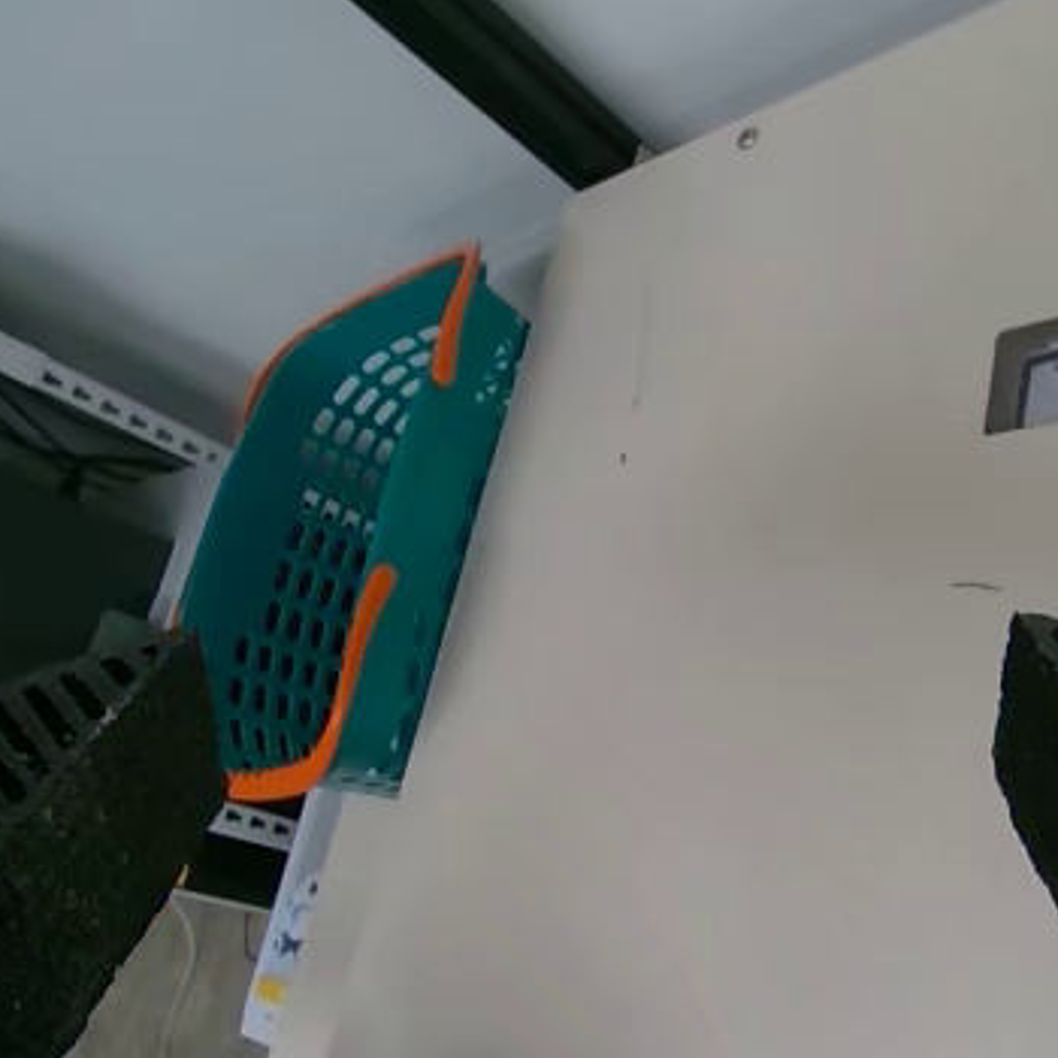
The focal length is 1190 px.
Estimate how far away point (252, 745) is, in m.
0.88
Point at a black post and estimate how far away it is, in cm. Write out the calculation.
Position in the image: (473, 52)
Edges: (443, 76), (500, 9)
Apparent size = sqrt((500 - 443)^2 + (76 - 9)^2) = 88 px
True size ≈ 5.2 cm
Distance from the camera = focal length * true size / apparent size = 1190 * 5.2 / 88 = 70.3 cm
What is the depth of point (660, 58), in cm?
74.3
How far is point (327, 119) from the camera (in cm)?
87.4
